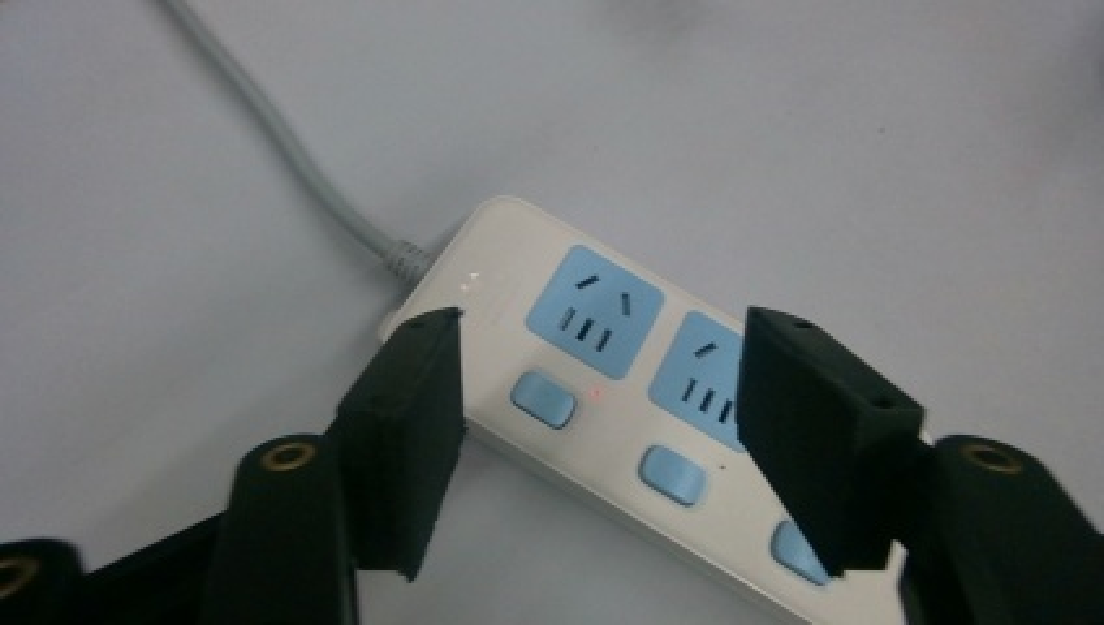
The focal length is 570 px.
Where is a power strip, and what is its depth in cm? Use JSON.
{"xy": [602, 358], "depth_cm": 16.9}
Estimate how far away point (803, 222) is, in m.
0.233
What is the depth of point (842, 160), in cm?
24.8
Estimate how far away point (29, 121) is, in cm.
20.3
